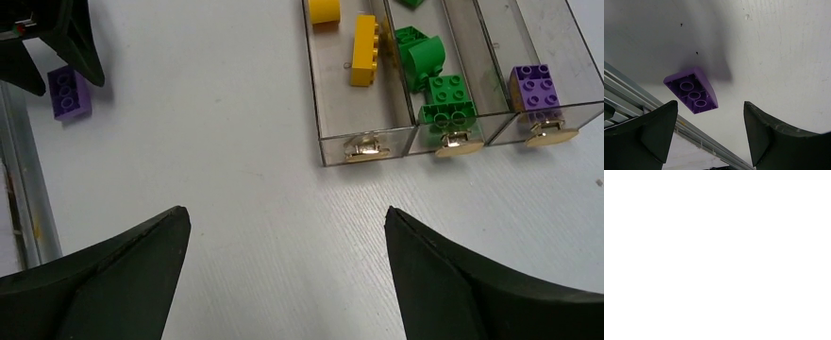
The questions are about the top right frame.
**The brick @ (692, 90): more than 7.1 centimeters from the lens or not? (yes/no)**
yes

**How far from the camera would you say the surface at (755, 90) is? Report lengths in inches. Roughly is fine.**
7 inches

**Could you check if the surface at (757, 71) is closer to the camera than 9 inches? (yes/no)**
yes

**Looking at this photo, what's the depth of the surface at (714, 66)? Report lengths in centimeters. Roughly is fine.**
15 centimeters

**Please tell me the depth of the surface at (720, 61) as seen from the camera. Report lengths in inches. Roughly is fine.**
6 inches

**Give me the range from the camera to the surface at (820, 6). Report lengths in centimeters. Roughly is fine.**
12 centimeters

